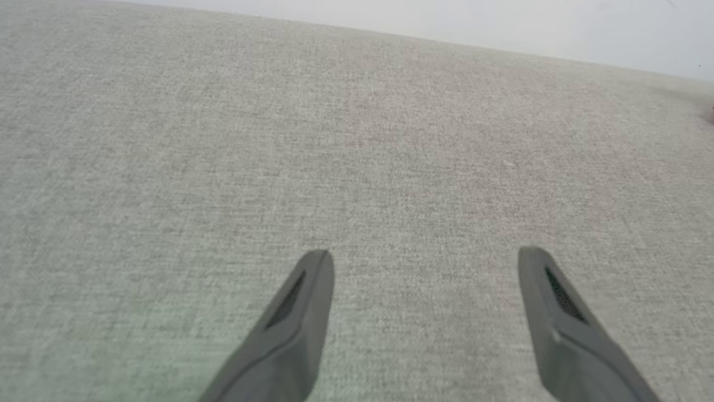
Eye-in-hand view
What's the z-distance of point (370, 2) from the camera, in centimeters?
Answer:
42.4 centimeters
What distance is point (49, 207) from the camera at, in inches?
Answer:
6.3 inches
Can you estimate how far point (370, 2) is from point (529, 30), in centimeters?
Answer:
16.1 centimeters
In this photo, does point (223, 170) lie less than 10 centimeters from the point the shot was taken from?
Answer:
no
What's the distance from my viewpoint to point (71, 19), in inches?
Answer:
10.6 inches
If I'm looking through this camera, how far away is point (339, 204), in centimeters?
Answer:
16.6 centimeters
